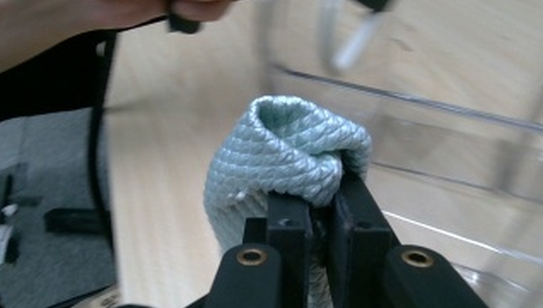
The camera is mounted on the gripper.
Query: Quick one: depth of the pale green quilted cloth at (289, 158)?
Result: 87 millimeters
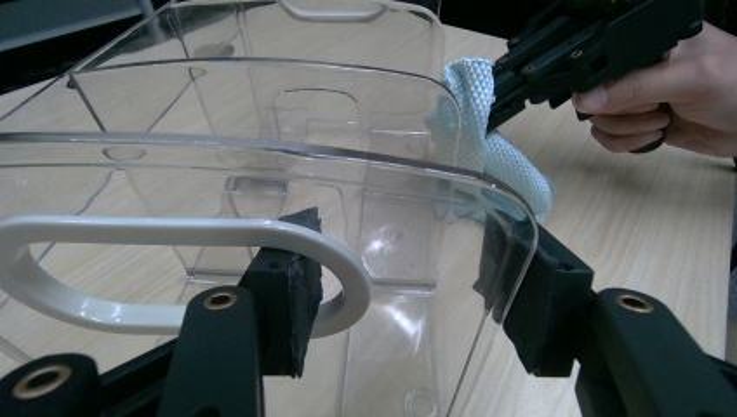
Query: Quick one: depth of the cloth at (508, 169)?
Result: 226 millimeters
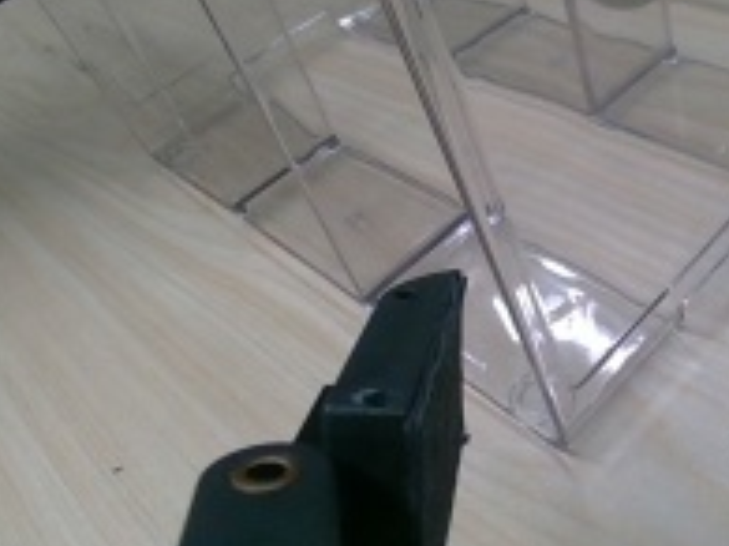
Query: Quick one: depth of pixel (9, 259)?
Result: 346 millimeters
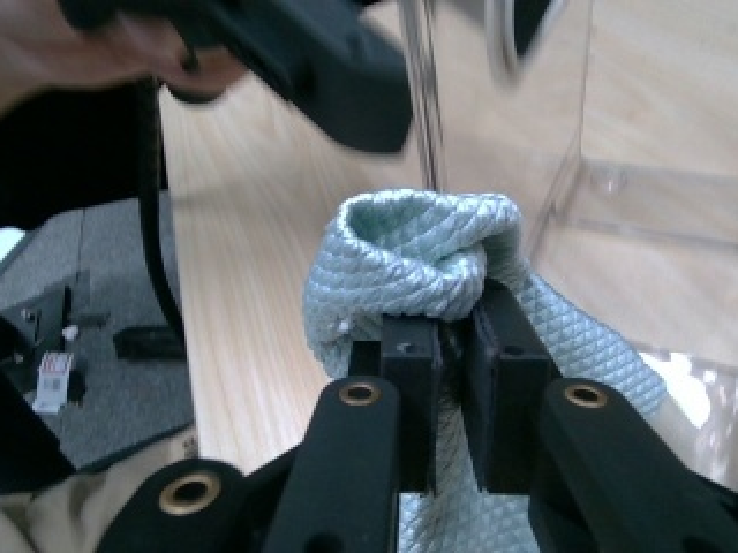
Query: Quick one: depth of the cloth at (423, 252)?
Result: 89 millimeters
